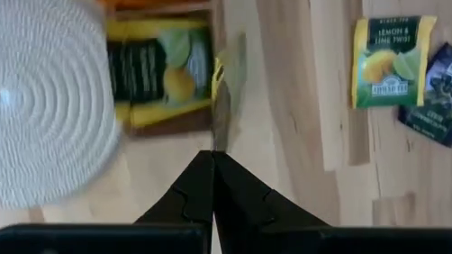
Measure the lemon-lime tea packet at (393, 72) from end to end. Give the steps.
Real span ~ 7.4 cm
Endpoints: (393, 17), (393, 104)
Apparent span = 104 - 17 = 87 px
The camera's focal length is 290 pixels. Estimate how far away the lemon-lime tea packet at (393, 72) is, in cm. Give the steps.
Distance = focal length * real span / apparent span = 290 * 7.4 / 87 = 24.7 cm
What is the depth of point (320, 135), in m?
0.264
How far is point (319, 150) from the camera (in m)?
0.267
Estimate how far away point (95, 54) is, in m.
0.236
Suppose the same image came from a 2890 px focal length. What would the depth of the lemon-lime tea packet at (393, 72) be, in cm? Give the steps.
Distance = focal length * real span / apparent span = 2890 * 7.4 / 87 = 245.8 cm
